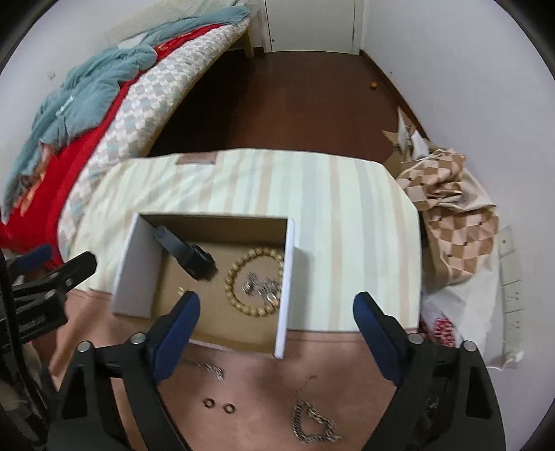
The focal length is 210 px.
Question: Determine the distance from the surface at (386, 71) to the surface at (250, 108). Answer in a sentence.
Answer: The direct distance between the surface at (386, 71) and the surface at (250, 108) works out to 105.9 cm.

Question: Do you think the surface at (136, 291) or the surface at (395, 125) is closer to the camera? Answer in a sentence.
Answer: Of the surface at (395, 125) and the surface at (136, 291), the one nearer the lens is the surface at (136, 291).

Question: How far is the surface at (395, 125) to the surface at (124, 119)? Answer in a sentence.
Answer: The segment joining the surface at (395, 125) and the surface at (124, 119) has a length of 124.4 cm.

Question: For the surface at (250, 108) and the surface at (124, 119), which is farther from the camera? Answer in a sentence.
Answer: Of the surface at (250, 108) and the surface at (124, 119), the camera is farther from the surface at (250, 108).

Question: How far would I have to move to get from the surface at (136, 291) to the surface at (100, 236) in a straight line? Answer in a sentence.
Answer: As the crow flies, the surface at (136, 291) to the surface at (100, 236) is 17.3 cm.

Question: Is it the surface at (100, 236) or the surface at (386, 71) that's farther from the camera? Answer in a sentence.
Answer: Of the surface at (100, 236) and the surface at (386, 71), the one farther from the camera is the surface at (386, 71).

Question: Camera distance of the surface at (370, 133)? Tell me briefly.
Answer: The depth of the surface at (370, 133) is 92.6 cm.

